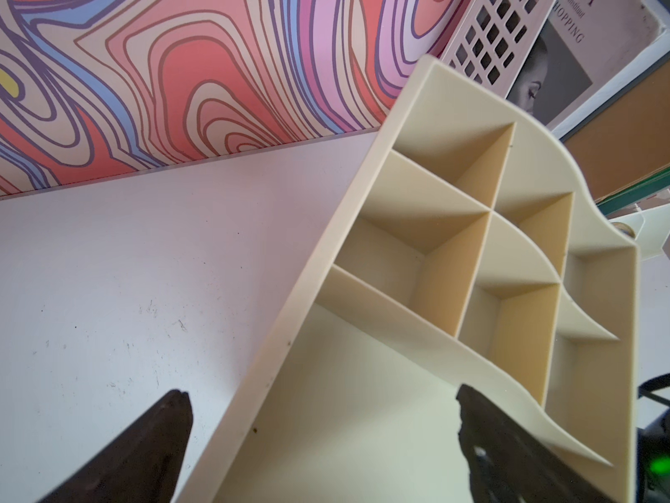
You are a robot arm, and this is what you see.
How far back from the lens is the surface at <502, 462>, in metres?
About 0.077 metres from the camera.

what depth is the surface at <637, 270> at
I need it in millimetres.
Approximately 156 millimetres.

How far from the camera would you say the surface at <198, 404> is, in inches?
Looks like 12.1 inches.

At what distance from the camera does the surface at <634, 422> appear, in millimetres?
The camera is 128 millimetres from the surface at <634, 422>.

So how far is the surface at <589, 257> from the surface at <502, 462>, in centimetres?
Around 15.0 centimetres, point to point.

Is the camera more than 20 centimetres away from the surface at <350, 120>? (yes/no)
yes

